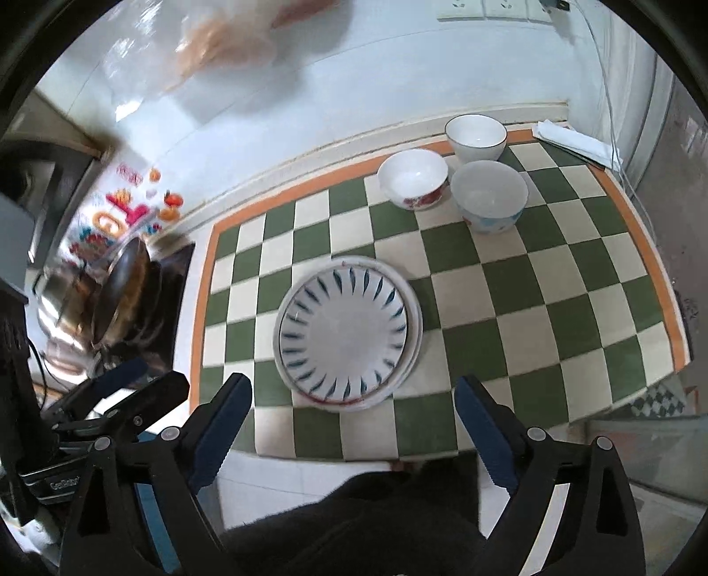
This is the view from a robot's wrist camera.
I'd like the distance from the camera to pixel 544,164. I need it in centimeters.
About 35.4 centimeters.
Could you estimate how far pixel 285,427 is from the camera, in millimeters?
About 358 millimeters.
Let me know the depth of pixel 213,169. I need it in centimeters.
About 50.3 centimeters.
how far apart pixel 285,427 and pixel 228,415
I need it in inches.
About 12.2 inches.
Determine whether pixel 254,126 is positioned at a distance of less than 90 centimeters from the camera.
Yes.
